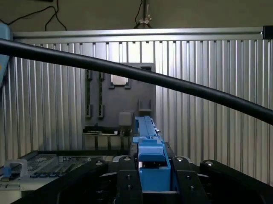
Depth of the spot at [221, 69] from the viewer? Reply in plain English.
Estimated at 498 millimeters.
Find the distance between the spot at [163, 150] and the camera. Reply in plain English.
It's 118 millimeters away.
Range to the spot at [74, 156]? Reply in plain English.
Roughly 493 millimeters.
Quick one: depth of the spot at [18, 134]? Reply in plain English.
I'd say 505 millimeters.
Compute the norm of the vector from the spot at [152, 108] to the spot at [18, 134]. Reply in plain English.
They're about 415 millimeters apart.
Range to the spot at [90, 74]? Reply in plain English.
About 477 millimeters.
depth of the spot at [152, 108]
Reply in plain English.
That's 501 millimeters.
